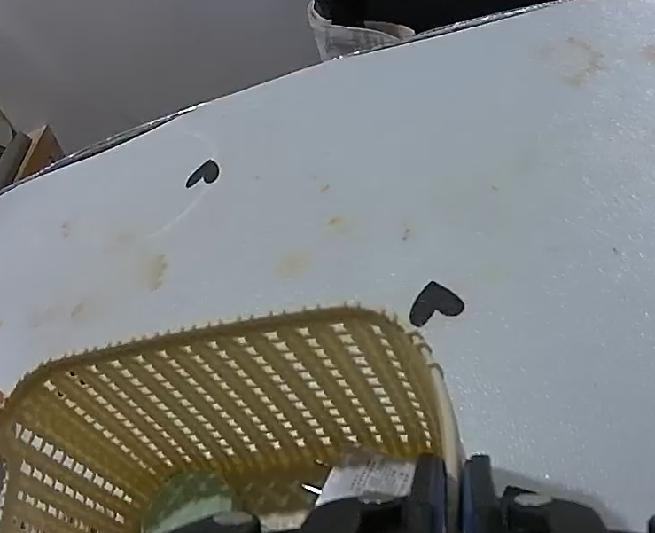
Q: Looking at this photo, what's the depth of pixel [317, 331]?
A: 221 millimeters
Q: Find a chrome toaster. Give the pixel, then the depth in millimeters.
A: The camera can't see the chrome toaster from here.
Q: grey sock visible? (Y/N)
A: N
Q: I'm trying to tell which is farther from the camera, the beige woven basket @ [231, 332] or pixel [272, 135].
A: pixel [272, 135]
